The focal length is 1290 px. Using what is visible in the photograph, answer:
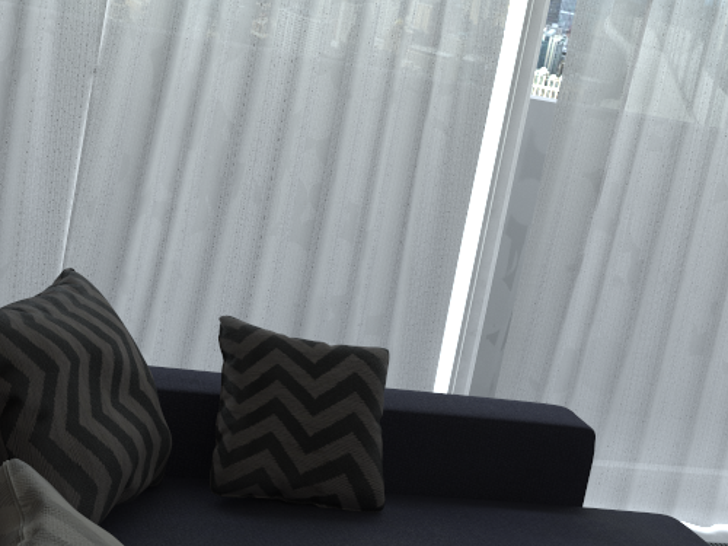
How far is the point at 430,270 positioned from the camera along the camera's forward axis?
373 cm

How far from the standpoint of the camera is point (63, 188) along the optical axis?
11.0 ft

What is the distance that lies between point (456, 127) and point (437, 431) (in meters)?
0.95

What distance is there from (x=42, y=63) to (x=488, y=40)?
123 cm

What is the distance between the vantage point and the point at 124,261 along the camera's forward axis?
11.2ft

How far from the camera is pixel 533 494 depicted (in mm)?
3242

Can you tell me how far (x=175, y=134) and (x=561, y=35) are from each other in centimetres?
123

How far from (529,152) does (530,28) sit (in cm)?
40

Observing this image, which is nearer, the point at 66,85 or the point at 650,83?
the point at 66,85

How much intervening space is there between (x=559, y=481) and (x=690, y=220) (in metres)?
1.04

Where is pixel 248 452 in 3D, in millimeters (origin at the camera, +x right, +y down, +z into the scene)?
(-248, 381, 2791)

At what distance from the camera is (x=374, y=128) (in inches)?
140

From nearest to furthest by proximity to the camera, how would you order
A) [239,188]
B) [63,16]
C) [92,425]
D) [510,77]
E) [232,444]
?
1. [92,425]
2. [232,444]
3. [63,16]
4. [239,188]
5. [510,77]

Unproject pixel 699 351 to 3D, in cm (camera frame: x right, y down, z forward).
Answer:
(103, 24, 398)

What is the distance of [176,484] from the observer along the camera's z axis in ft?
9.52

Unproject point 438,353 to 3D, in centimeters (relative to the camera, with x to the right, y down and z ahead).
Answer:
(22, 23, 380)

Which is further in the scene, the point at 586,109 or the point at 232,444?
the point at 586,109

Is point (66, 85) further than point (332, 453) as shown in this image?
Yes

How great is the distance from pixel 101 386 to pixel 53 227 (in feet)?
3.13

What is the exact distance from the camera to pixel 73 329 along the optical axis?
2.52 m

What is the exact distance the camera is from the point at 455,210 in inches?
146

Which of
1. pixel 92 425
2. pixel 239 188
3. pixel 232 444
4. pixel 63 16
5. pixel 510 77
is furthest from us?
pixel 510 77

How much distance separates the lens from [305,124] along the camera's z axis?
140 inches
